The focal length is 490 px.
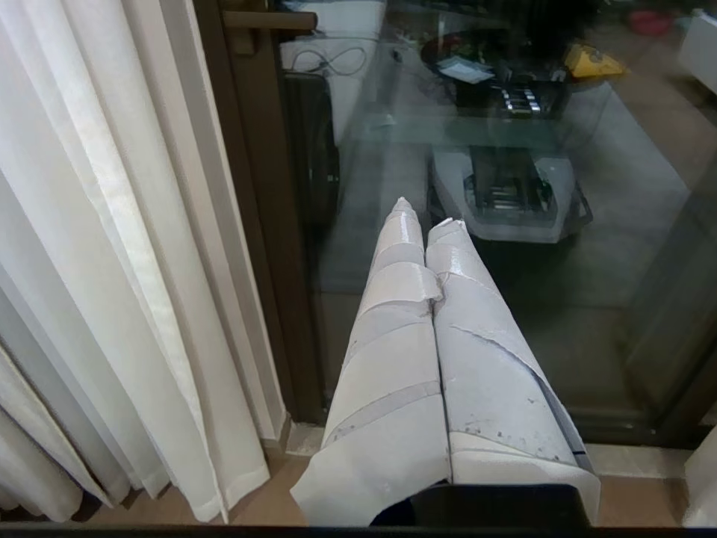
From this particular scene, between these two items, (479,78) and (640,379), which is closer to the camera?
(479,78)

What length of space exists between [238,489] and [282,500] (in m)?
0.112

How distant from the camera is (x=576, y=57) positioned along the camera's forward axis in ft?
2.211

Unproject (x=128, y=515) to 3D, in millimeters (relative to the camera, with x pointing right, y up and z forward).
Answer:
(-575, -618, 1223)

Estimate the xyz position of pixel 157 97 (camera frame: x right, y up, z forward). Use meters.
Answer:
(-0.257, 0.219, 0.634)

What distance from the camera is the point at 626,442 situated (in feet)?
4.013

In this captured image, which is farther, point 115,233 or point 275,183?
point 275,183

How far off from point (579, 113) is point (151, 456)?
3.664 feet

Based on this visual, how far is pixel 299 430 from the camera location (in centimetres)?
133.0

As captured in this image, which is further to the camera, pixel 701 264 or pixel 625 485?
pixel 625 485

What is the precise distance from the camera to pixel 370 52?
0.706 m

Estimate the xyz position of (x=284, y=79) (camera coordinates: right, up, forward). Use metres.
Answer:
(-0.111, 0.282, 0.735)

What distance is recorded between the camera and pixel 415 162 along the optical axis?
0.817m

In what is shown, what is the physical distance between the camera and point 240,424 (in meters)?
1.063

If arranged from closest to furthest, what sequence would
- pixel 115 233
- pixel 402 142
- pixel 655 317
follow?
1. pixel 115 233
2. pixel 402 142
3. pixel 655 317

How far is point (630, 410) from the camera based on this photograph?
3.973 feet

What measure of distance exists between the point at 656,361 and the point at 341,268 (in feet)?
2.473

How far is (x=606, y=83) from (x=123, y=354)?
843 millimetres

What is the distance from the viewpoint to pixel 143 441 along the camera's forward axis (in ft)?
3.513

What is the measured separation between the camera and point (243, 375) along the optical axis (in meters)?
1.054

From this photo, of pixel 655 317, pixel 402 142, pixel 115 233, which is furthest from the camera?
pixel 655 317

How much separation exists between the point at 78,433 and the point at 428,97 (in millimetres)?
937

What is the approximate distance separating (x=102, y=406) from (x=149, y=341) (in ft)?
0.881
